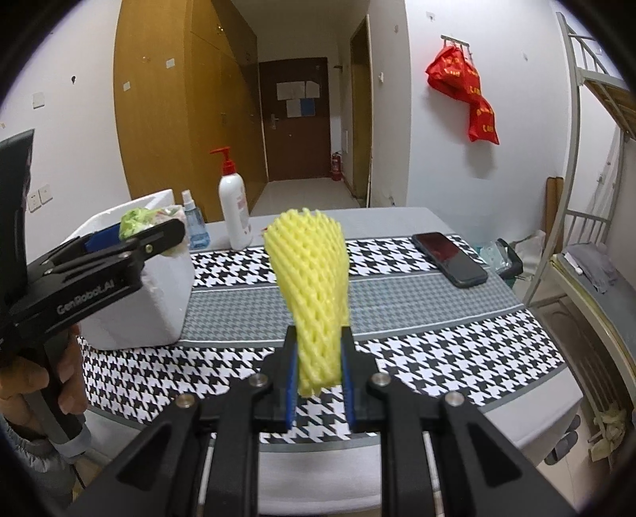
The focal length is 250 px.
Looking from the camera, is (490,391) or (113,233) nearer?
(113,233)

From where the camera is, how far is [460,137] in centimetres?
110.7

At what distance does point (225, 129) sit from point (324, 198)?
4.988 feet

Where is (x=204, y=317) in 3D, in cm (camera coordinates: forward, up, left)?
(31.4, -6.7, 16.1)

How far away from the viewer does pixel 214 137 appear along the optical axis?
1527 mm

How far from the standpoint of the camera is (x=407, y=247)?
442 mm

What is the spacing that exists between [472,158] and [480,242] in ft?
2.136

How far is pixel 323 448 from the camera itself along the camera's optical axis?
0.566ft

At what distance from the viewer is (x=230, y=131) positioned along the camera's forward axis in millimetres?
1879

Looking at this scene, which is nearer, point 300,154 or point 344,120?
point 344,120

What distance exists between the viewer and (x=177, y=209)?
0.157m

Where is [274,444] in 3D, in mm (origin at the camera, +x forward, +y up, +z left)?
(176, -157, 39)

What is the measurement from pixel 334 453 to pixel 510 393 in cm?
20.4

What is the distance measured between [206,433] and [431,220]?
1.988 feet

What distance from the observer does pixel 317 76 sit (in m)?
2.830

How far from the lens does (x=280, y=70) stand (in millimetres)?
2735

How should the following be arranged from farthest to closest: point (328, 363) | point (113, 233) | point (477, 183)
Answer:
point (477, 183) → point (113, 233) → point (328, 363)
